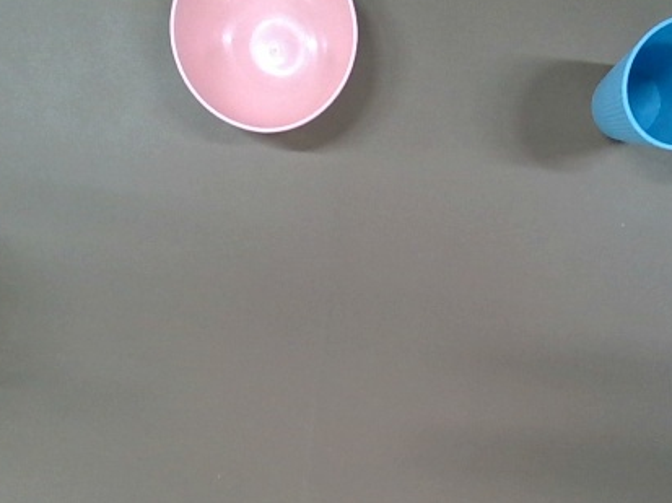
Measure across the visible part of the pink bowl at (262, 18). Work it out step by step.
Physical size ≈ 13.5 cm
Edge pixels: (171, 40), (357, 40)
Apparent size = 357 - 171 = 186 px
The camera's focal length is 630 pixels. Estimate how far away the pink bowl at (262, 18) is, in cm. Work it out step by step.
Depth = focal length × physical size / apparent size = 630 × 13.5 / 186 = 45.7 cm
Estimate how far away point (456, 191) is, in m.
0.523
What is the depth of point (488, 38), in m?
0.494
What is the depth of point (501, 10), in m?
0.489
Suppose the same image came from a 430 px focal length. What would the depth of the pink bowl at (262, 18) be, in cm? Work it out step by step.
Depth = focal length × physical size / apparent size = 430 × 13.5 / 186 = 31.2 cm
